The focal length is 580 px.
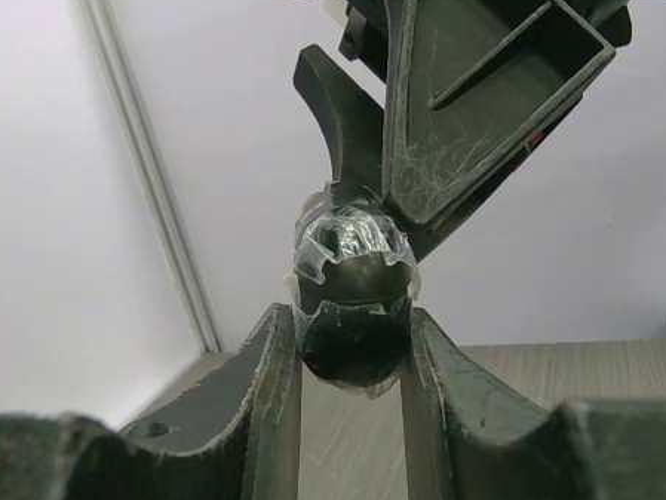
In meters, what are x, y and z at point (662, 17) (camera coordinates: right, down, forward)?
(0.355, -0.251, 0.601)

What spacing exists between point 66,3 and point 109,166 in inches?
9.14

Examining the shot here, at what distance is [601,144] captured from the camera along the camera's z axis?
0.67m

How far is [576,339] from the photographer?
76.4 cm

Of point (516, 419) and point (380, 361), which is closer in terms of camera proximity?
point (516, 419)

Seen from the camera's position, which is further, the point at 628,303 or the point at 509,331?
the point at 509,331

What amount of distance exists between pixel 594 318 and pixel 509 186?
8.23 inches

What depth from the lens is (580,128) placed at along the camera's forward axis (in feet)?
2.20

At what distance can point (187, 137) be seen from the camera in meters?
0.90

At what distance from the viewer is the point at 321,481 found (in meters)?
0.60

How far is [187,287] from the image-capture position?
989mm

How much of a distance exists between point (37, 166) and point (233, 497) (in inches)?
32.07

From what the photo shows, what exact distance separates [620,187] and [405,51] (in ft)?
2.01

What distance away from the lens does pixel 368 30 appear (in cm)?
23.9

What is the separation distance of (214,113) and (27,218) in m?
0.29

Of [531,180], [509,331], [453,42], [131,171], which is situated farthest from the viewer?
[131,171]

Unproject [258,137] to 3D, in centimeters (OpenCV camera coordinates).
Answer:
(-10.6, -16.3, 84.8)

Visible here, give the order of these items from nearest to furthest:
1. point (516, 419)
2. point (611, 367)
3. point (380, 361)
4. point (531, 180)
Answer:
point (516, 419)
point (380, 361)
point (611, 367)
point (531, 180)

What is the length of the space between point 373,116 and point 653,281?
1.999 feet

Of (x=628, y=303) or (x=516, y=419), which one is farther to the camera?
(x=628, y=303)

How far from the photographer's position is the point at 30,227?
758 mm

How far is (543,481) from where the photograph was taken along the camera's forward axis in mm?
41

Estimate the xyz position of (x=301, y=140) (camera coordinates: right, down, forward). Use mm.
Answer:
(-43, -154, 823)
